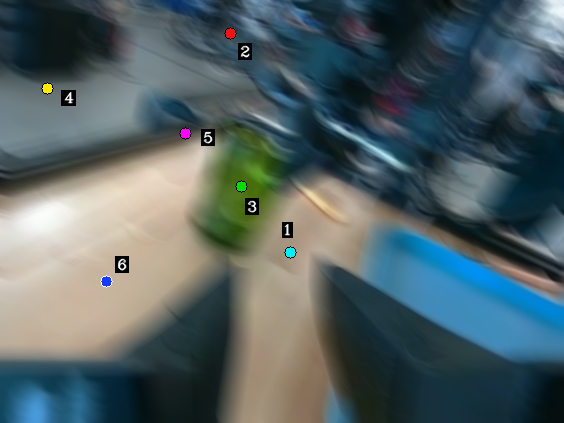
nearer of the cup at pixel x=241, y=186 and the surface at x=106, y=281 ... surface at x=106, y=281
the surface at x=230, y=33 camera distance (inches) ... 245
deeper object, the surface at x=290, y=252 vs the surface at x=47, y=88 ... surface at x=47, y=88
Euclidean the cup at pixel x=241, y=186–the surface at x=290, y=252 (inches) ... 5
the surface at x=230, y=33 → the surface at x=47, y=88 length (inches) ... 158
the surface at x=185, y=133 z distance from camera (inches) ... 26
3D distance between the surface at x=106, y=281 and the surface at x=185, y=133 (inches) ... 16
